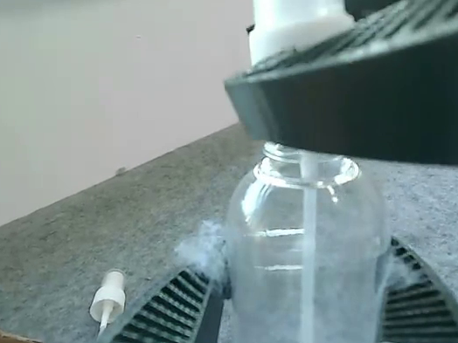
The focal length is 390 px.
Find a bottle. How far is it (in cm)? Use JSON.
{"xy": [309, 231], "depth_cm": 9.6}
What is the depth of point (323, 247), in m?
0.10
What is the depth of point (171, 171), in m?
0.49
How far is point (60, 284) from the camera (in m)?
0.34
